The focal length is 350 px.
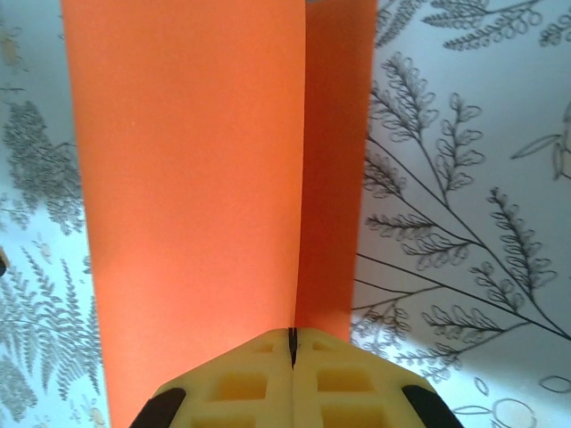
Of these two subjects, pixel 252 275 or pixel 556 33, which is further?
pixel 252 275

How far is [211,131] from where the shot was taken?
88mm

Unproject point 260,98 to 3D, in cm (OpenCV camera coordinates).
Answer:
(-0.7, -2.8, 8.5)

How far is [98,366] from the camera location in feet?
0.615

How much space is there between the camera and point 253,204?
0.090m

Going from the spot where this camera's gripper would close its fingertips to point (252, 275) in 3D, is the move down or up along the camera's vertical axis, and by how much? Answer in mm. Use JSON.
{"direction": "up", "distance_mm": 19}

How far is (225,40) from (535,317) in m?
0.099

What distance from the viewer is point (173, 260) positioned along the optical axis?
0.334 ft

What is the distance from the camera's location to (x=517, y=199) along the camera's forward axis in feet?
0.259

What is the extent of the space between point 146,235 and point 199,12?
0.062 m

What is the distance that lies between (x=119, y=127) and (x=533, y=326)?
120 millimetres

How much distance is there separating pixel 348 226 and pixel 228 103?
0.047m

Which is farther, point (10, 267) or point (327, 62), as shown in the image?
point (10, 267)

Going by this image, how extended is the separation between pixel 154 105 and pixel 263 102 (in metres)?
0.031

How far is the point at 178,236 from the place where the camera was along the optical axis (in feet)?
0.325

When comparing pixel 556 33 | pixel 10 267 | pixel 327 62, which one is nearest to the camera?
pixel 556 33

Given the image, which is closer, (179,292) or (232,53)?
(232,53)

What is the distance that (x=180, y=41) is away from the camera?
8.6 cm

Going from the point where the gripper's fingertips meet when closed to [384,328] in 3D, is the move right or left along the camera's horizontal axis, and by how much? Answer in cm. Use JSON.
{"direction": "right", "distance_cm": 2.7}

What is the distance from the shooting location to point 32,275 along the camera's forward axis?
0.206m

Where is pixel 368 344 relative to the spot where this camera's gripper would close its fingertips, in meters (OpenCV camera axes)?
(0.023, 0.004, 0.012)

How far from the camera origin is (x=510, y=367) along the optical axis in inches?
3.40

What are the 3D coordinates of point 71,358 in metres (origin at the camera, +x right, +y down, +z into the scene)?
(-0.126, 0.084, 0.201)

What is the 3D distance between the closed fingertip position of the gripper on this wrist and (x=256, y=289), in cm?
1.8

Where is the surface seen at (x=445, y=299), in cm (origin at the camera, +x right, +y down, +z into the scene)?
(4.1, 2.2, 9.1)

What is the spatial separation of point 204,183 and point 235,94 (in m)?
0.024

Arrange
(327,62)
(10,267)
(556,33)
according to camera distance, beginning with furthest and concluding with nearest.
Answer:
(10,267) > (327,62) > (556,33)
